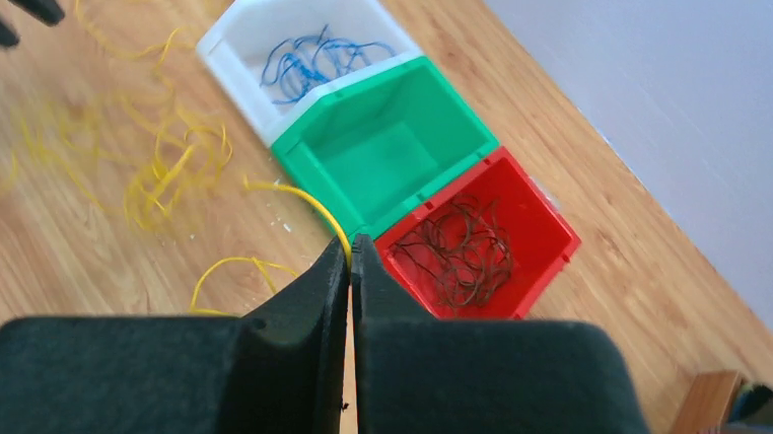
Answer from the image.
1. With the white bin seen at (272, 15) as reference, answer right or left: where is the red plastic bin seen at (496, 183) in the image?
right
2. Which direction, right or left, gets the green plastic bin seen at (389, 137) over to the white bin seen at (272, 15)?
left
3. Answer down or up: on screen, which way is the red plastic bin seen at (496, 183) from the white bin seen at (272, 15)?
down
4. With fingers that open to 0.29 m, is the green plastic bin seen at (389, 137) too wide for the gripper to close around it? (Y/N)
N
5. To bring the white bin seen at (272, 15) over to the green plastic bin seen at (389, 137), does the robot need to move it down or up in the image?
down
